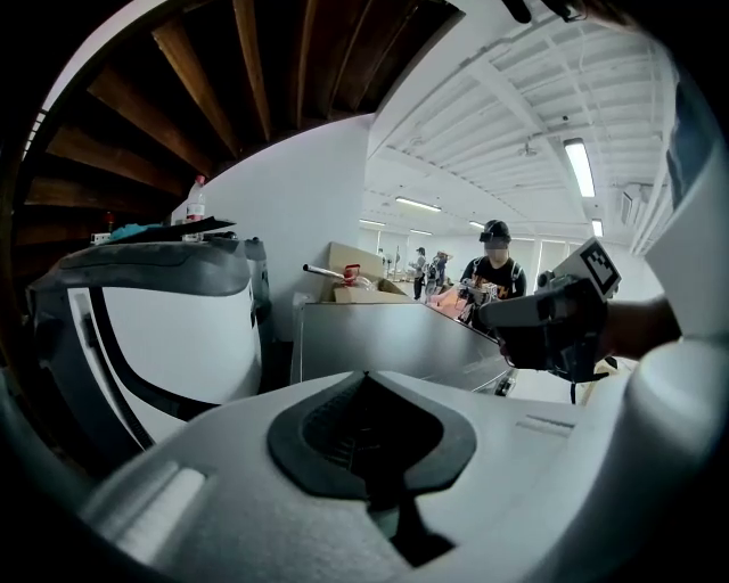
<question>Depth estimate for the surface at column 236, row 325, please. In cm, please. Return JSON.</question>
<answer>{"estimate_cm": 35.4}</answer>
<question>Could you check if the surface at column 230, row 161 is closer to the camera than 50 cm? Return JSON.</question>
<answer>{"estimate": false}</answer>
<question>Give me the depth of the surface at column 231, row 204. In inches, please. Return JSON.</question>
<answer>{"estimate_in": 46.2}</answer>
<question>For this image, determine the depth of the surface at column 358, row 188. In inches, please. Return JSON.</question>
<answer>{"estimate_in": 62.9}</answer>
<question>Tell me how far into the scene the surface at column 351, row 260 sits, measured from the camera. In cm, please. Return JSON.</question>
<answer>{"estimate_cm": 163.4}</answer>
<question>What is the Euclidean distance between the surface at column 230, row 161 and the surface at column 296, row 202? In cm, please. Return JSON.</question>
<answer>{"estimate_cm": 70.8}</answer>
